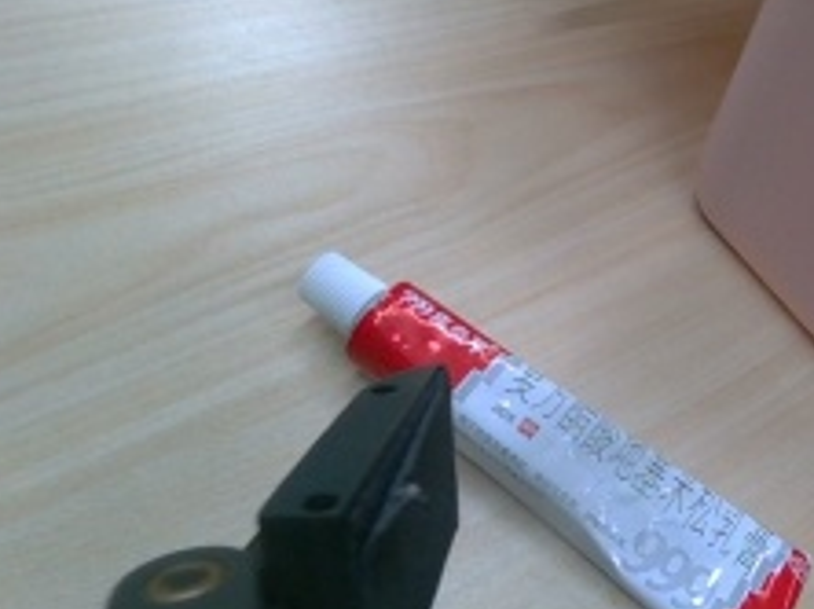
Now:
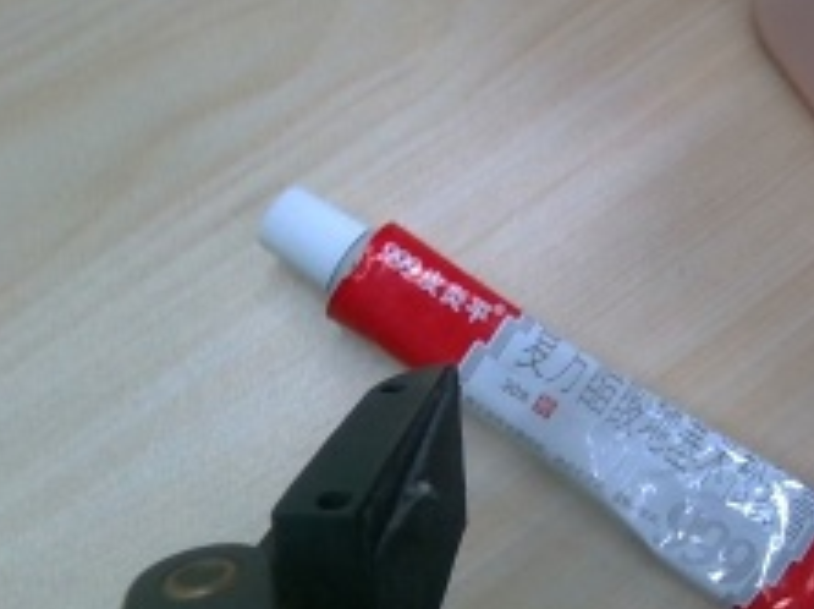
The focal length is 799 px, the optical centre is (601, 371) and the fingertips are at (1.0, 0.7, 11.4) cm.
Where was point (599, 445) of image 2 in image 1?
[574, 467]
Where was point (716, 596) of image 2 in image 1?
out of view
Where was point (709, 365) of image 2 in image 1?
[668, 438]
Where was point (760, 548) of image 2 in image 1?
[719, 576]
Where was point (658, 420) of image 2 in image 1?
[626, 450]
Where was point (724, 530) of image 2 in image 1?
[685, 558]
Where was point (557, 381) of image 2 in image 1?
[540, 408]
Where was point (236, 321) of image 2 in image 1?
[263, 363]
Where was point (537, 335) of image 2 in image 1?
[525, 370]
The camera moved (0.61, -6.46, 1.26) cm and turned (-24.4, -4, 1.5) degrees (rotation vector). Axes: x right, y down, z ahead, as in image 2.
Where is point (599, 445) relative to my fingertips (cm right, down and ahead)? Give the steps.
Same point in image 1: (574, 467)
Lens distortion: small
With the camera's turn undone = (574, 467) rotated by (24.4, 4, -1.5) degrees = (629, 118)
Shift in y = 118 − 445 = -327 px
Pixels from centre = 118 − 371 = -253 px
Depth = (focal length × move down − pixels from centre × move ahead) / shift = (799 × (-6.46) − (-253) × 1.26) / (-327) = (-5161.54 − (-318.78)) / (-327) = -4842.76 / (-327) = 14.8 cm
Right of the camera = (x − centre x) × depth / focal length = (599 − 601) × 14.8 / 799 = 0.0 cm
Down from the camera = (y − centre y) × depth / focal length = (445 − 371) × 14.8 / 799 = 1.4 cm
From the fingertips = (right, down, depth) − fingertips = (0.0, 1.4, 14.8) − (1.0, 0.7, 11.4) = (-1.0, 0.7, 3.4) cm
Would the fingertips close on that exact spot? no
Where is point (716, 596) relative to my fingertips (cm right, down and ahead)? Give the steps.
Same point in image 1: out of view, so can't triangulate
Estimated depth ≈ 15.6 cm
Right of the camera = (x − centre x) × depth / focal length = (716 − 601) × 15.6 / 799 = 2.2 cm
Down from the camera = (y − centre y) × depth / focal length = (596 − 371) × 15.6 / 799 = 4.4 cm
From the fingertips = (right, down, depth) − fingertips = (2.2, 4.4, 15.6) − (1.0, 0.7, 11.4) = (1.2, 3.7, 4.2) cm
Would the fingertips close on that exact spot? no
